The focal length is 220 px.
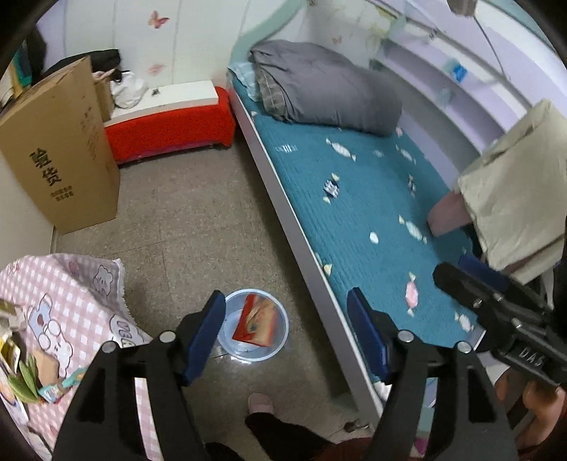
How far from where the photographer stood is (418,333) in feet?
1.954

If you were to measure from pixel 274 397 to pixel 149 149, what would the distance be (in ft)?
4.820

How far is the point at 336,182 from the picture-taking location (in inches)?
32.97

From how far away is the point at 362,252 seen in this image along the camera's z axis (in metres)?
0.701

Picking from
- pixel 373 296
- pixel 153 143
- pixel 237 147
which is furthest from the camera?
pixel 237 147

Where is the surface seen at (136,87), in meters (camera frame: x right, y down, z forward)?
(-0.842, -0.847, 0.788)

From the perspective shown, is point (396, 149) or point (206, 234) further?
point (396, 149)

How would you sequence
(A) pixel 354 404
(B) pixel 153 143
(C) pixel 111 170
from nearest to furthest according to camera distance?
(A) pixel 354 404, (C) pixel 111 170, (B) pixel 153 143

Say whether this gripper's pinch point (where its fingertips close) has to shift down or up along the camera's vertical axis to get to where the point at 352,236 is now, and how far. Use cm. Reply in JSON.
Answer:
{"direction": "up", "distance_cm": 3.7}

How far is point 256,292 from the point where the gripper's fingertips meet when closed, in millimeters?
613

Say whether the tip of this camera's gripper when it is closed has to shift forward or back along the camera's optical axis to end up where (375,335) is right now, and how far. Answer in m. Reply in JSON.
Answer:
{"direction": "back", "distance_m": 0.053}

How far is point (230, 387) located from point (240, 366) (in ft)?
0.355

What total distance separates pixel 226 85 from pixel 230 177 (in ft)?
2.256

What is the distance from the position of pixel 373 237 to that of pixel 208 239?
75.8cm

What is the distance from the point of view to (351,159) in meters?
0.949

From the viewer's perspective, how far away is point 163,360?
2.32 inches

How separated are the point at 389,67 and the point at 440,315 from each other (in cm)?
170.3

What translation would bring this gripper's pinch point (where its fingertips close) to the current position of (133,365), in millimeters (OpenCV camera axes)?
(-58, 14, -74)

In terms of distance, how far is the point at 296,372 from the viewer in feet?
2.751

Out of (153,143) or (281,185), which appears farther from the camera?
(153,143)

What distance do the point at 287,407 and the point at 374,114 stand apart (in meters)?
1.526

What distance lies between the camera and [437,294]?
0.699 m

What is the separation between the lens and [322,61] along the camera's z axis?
0.954m

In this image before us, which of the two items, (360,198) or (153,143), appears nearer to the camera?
(360,198)

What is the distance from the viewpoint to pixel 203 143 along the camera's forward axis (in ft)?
3.955

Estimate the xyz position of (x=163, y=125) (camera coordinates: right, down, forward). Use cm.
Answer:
(-67.7, -62.0, 95.4)

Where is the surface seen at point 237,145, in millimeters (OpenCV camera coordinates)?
(-329, -633, 1397)
